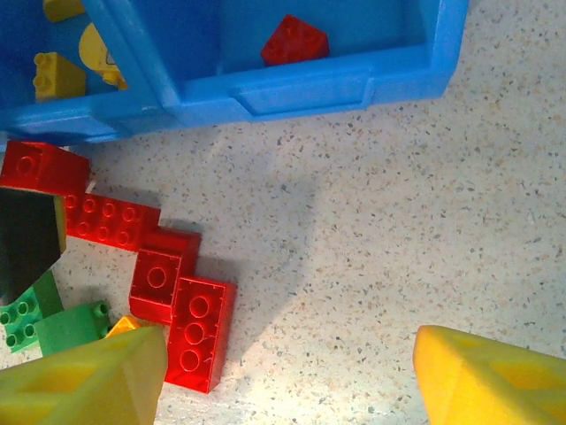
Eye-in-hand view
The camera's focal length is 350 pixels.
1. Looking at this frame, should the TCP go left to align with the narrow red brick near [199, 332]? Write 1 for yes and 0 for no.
1
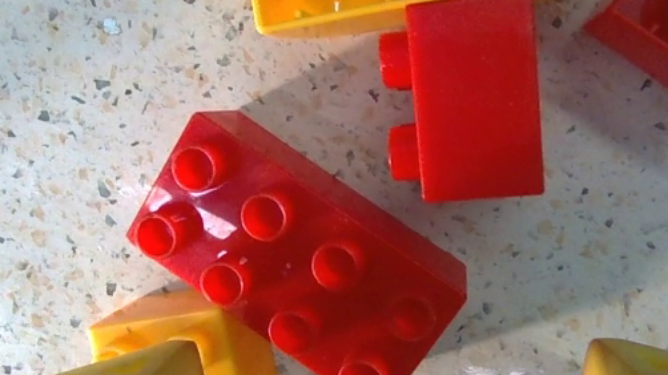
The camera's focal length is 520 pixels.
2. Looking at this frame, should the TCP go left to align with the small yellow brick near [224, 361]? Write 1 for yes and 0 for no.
1
